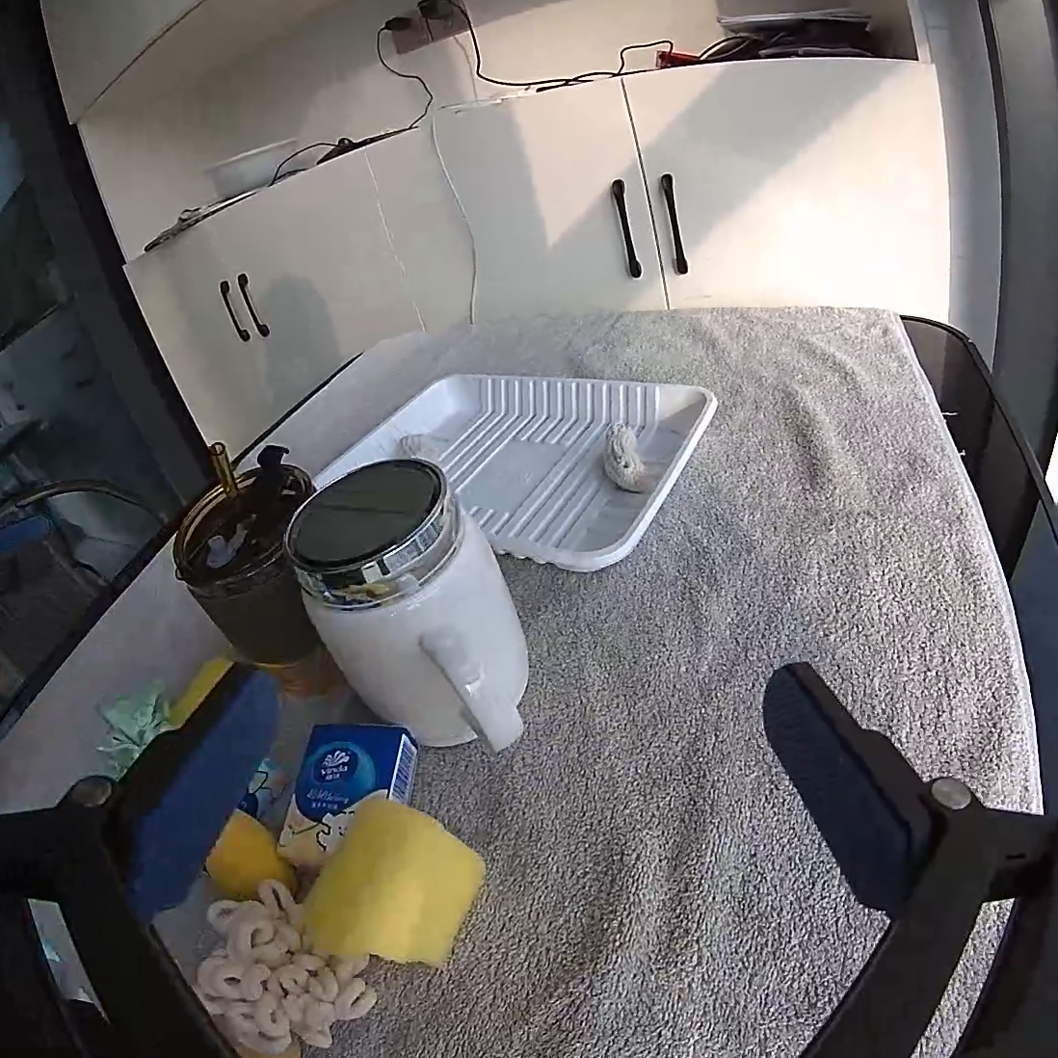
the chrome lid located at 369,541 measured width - 70 mm
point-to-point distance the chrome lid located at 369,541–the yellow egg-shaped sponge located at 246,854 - 153 mm
